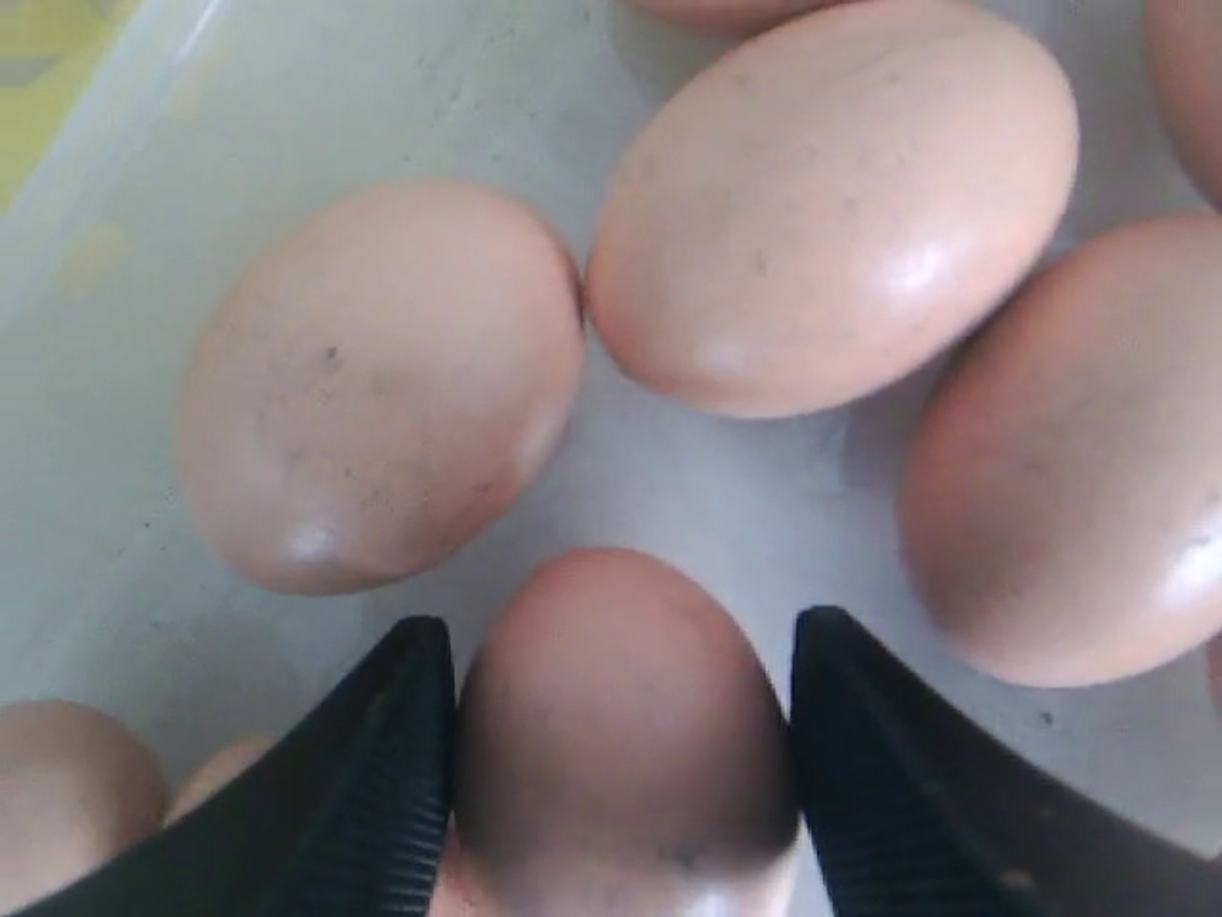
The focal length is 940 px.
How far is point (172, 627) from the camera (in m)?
0.15
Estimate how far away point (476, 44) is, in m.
0.14
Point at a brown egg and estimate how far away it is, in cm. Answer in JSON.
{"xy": [850, 190], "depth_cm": 9.4}
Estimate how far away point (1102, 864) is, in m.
0.07
